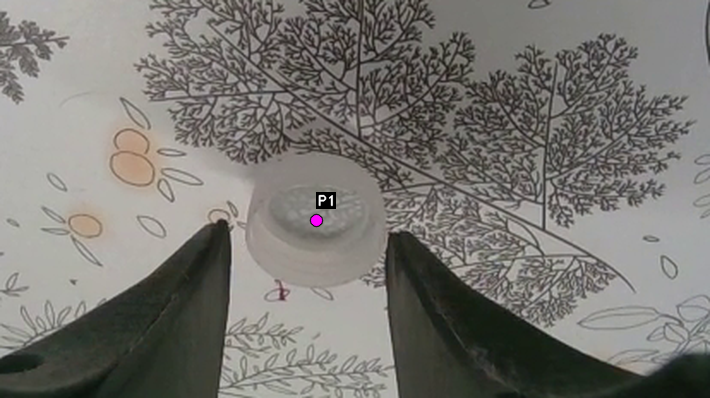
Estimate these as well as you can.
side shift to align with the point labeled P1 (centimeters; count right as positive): 0.2
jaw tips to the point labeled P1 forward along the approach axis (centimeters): 1.2
